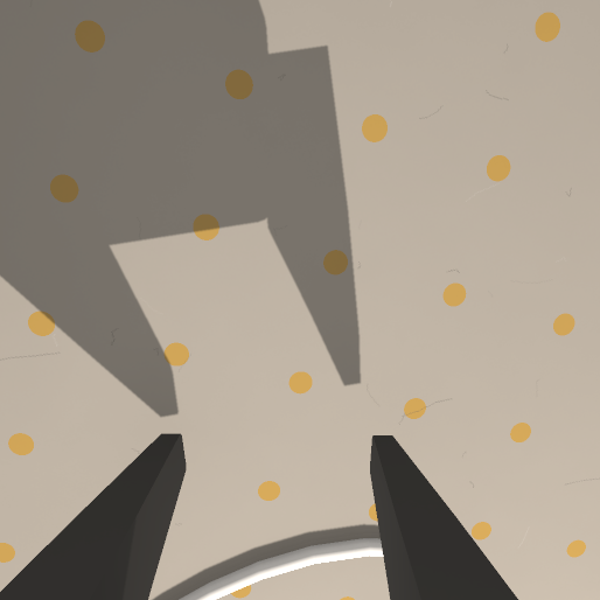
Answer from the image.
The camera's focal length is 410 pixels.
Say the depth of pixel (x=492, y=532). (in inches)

roughly 7.1 inches

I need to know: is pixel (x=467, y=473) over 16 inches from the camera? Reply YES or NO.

NO

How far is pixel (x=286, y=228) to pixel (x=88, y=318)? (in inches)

roughly 3.0 inches

